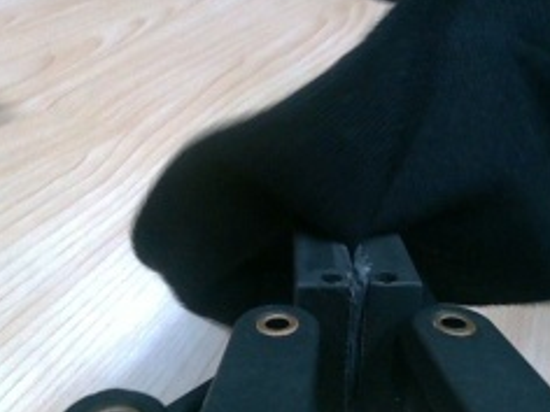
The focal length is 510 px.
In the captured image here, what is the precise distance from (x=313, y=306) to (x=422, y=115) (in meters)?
0.04

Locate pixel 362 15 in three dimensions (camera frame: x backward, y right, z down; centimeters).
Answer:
(-49.9, 8.6, -18.6)

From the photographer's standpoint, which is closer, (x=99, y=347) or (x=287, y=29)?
(x=99, y=347)

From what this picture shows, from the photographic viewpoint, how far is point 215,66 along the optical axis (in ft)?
1.22

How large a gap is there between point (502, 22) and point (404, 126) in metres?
0.03

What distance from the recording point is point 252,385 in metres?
0.06

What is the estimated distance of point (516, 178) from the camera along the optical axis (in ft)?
0.35

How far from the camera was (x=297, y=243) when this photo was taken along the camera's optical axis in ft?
0.32

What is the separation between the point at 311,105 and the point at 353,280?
33 mm

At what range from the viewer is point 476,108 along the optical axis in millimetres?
102

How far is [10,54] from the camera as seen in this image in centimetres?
34.4

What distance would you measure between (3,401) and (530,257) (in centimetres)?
17.1

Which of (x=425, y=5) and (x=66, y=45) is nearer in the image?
(x=425, y=5)

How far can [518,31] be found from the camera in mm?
108

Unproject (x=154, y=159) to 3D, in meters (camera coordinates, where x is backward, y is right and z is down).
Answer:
(-0.282, -0.066, -0.025)

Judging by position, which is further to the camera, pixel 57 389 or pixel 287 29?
pixel 287 29

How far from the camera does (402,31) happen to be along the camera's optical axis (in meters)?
0.10

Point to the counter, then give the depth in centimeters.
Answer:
(85,54), 35.7 centimeters
